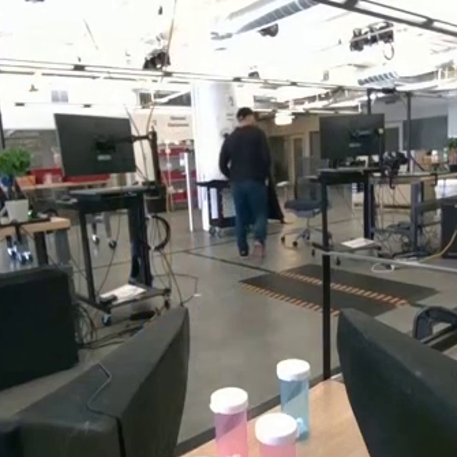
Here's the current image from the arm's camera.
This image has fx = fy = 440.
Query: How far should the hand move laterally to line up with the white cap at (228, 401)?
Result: Left by 0.8 cm.
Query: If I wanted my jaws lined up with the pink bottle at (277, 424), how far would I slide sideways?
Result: Right by 2.3 cm.
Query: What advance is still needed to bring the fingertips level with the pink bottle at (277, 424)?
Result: 13.4 cm.
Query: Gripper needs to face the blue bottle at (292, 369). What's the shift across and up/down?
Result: Right by 4.3 cm and down by 15.4 cm.
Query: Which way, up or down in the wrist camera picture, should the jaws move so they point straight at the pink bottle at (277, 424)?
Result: Down.
